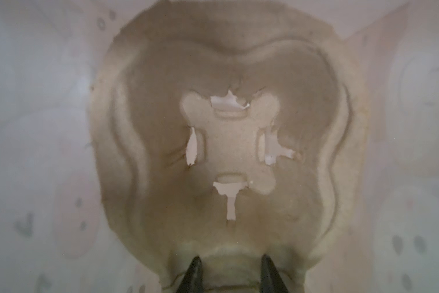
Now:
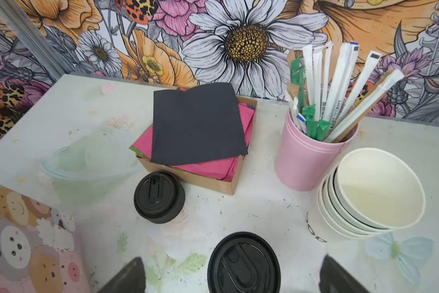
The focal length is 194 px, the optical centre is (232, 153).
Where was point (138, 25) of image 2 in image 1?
out of view
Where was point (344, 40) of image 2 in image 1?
out of view
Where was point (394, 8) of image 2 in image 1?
out of view
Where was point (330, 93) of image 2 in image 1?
out of view
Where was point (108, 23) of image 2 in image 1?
out of view
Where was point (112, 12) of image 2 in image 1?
out of view
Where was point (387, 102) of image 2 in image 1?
out of view
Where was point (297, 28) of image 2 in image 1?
out of view
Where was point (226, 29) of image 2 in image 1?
out of view
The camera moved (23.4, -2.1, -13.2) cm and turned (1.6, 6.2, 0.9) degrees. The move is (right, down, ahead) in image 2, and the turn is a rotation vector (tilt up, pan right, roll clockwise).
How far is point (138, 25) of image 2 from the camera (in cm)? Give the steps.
Same point in image 1: out of view, so can't triangulate
Depth by eye: about 47.5 cm
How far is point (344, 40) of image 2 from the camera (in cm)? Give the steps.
Same point in image 1: out of view, so can't triangulate
Depth by eye: about 39.3 cm
